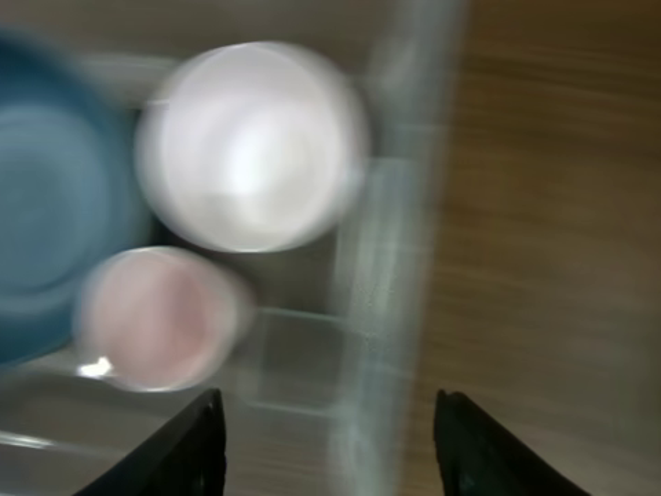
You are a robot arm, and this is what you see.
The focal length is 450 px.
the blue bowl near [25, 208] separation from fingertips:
0.31 metres
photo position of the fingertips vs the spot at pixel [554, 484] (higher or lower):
higher
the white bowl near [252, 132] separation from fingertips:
0.23 metres
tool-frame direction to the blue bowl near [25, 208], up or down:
down
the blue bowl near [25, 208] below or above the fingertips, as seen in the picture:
above
